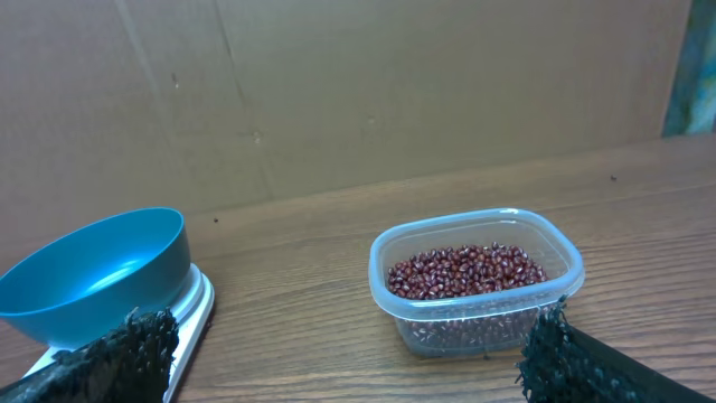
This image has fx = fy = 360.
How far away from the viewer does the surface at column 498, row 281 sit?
Roughly 30.6 centimetres
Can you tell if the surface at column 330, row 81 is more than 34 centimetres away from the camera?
Yes
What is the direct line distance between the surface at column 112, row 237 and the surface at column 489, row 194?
Roughly 49.1 centimetres
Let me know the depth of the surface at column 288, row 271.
Roughly 44.2 centimetres
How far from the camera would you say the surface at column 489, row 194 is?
Roughly 52.5 centimetres
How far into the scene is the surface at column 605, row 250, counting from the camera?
Roughly 37.3 centimetres
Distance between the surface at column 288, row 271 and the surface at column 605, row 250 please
Roughly 35.0 centimetres
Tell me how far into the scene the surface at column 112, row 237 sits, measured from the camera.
Roughly 41.8 centimetres
